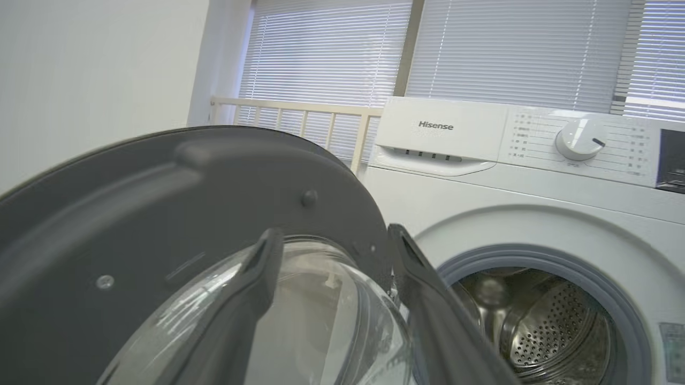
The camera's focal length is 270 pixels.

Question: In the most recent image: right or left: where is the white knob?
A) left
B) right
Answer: B)

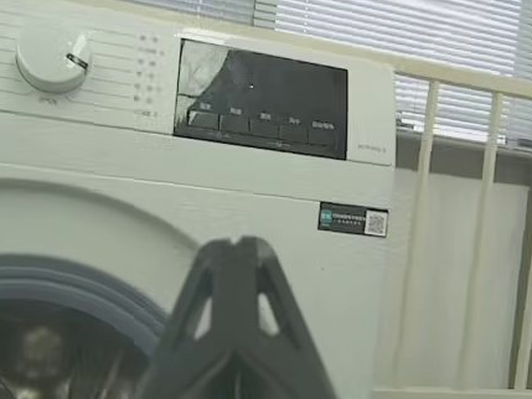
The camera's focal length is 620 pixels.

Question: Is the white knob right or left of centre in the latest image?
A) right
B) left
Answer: B)

